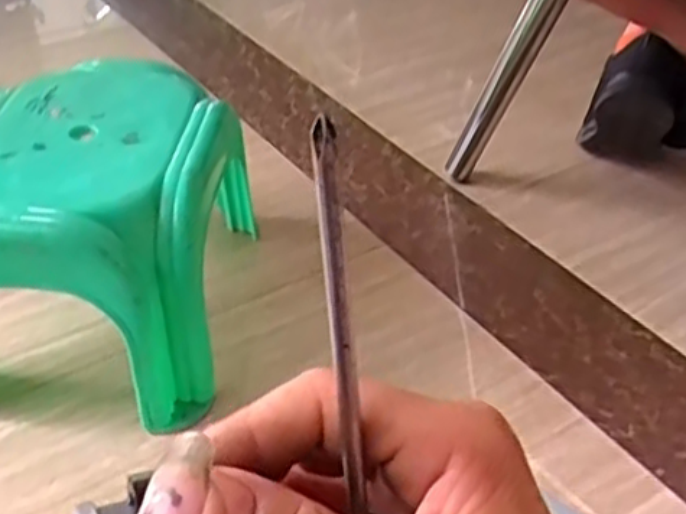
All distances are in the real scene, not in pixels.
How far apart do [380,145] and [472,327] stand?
1.047ft

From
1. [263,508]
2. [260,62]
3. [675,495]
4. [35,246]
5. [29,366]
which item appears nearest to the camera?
[263,508]

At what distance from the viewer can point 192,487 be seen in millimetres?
185

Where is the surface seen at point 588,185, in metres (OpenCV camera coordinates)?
(0.299, -0.087, 1.085)

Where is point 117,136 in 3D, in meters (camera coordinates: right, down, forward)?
(-0.208, -0.111, 0.814)

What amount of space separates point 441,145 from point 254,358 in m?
0.380

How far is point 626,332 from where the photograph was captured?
3.096 feet

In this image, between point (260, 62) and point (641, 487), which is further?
point (260, 62)

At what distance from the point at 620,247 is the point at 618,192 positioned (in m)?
0.088

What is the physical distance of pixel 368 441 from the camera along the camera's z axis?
228 mm

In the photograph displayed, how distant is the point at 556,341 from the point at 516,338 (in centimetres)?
4.1

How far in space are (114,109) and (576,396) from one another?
0.528m

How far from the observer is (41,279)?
2.399ft

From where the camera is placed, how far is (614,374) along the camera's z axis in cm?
89.7

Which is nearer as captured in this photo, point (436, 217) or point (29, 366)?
point (29, 366)

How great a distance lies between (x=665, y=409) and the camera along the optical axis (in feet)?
2.845

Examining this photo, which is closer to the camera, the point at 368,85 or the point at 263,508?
the point at 263,508

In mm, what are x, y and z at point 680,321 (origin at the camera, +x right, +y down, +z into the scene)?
(361, 68, 959)

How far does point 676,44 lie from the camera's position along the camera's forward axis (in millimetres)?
927

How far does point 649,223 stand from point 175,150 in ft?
1.907

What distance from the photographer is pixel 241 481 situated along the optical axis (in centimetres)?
21.3

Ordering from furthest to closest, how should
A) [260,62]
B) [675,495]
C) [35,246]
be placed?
[260,62] > [675,495] > [35,246]

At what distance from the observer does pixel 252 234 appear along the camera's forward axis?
1.043 meters
